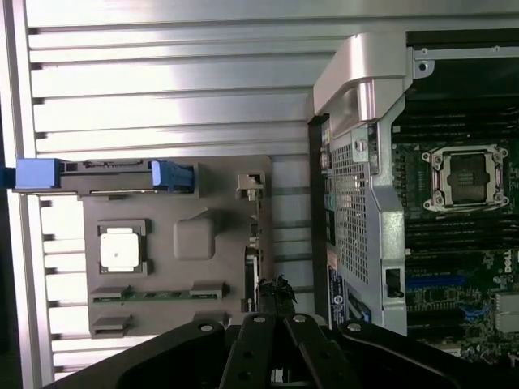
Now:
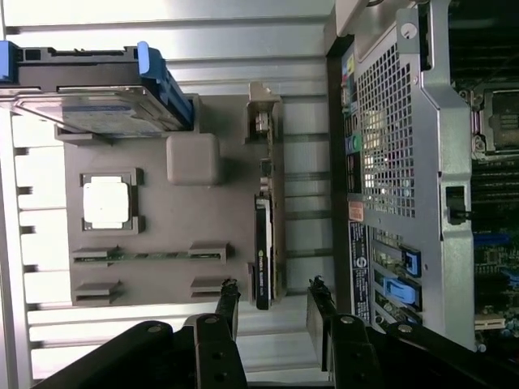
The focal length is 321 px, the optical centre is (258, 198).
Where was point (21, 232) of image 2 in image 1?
[46, 273]
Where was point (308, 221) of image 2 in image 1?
[293, 263]
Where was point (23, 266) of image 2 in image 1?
[48, 302]
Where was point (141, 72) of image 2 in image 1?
[154, 183]
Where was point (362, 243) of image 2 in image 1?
[339, 283]
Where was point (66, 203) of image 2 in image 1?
[85, 248]
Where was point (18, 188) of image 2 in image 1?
[43, 235]
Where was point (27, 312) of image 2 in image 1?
[51, 341]
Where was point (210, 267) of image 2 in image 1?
[208, 304]
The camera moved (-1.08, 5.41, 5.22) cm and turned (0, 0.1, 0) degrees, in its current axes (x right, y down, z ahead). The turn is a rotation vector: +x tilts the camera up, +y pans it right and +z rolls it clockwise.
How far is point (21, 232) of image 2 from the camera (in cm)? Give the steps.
Match in image 1: (46, 273)
Lens distortion: small
Without the rotation = (46, 273) rotated by (0, -0.1, 0) degrees = (45, 273)
Shift in y = 273 - 232 = 41 px
Pixels from centre = 273 - 198 = 75 px
Depth = (focal length × move down - pixels from centre × move ahead) / shift = (321 × 5.41 - 75 × 5.22) / 41 = (1736.61 - 391.5) / 41 = 1345.11 / 41 = 32.8 cm
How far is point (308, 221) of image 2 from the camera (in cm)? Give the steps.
Match in image 1: (293, 263)
Lens distortion: small
Without the rotation = (293, 263) rotated by (0, -0.1, 0) degrees = (292, 263)
Shift in y = 263 - 221 = 42 px
Pixels from centre = 263 - 198 = 65 px
Depth = (focal length × move down - pixels from centre × move ahead) / shift = (321 × 5.41 - 65 × 5.22) / 42 = (1736.61 - 339.3) / 42 = 1397.31 / 42 = 33.3 cm
